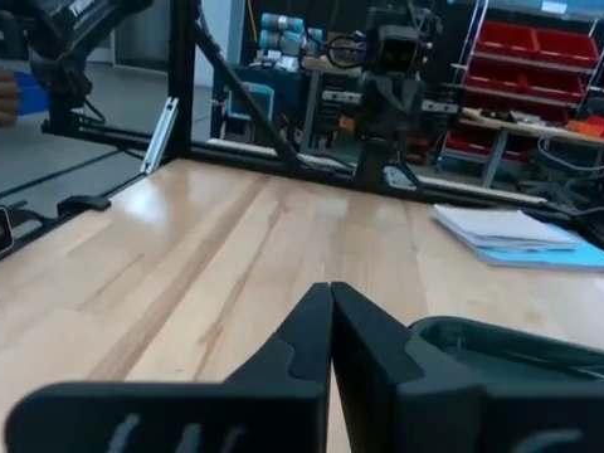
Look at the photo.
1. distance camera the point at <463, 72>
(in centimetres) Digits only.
347.2
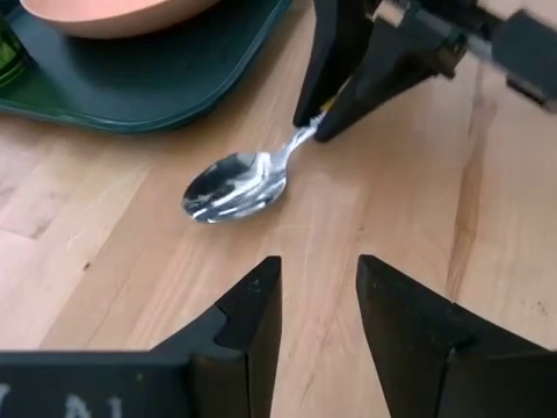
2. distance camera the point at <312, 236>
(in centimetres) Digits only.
20.5
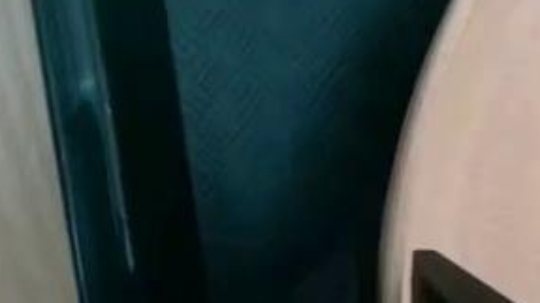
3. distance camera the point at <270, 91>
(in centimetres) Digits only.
12.8
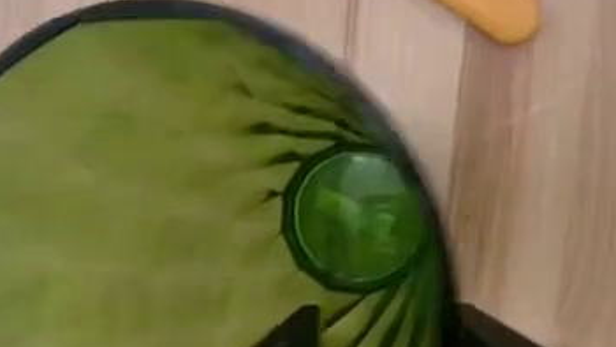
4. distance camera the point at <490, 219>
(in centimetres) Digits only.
21.9
